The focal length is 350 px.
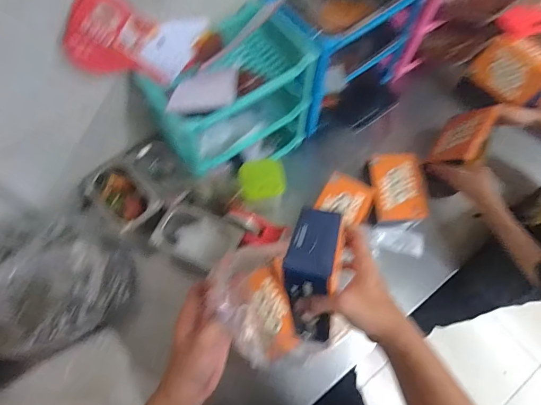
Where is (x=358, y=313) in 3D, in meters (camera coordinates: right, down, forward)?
(0.103, 0.131, 0.414)

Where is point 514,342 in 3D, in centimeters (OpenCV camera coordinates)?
(100.1, 57.3, 144.4)

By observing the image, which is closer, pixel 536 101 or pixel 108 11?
pixel 108 11

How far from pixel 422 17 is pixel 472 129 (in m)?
0.293

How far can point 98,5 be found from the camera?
529 millimetres

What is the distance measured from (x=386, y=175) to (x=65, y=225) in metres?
0.706

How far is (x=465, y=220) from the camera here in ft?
2.814

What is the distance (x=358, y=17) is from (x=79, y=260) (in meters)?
0.734

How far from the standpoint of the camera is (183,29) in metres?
0.654

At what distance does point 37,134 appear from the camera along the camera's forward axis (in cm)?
67.0

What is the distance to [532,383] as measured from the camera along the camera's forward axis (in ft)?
4.646

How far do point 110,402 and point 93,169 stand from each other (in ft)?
1.584

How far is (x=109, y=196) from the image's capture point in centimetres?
82.0

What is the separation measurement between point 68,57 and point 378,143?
77.9 cm

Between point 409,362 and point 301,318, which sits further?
point 301,318

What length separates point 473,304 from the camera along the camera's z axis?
108.2cm

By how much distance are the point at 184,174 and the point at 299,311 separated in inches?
18.91

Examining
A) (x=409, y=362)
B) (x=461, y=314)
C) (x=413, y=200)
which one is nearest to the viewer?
(x=409, y=362)

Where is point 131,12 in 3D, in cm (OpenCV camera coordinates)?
(-22.4, -30.6, 56.8)

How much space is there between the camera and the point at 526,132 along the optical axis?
0.948m

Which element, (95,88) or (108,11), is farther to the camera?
(95,88)

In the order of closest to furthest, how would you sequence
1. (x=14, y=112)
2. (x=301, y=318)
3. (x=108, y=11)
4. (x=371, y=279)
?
1. (x=371, y=279)
2. (x=301, y=318)
3. (x=108, y=11)
4. (x=14, y=112)

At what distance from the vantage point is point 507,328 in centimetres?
145.8
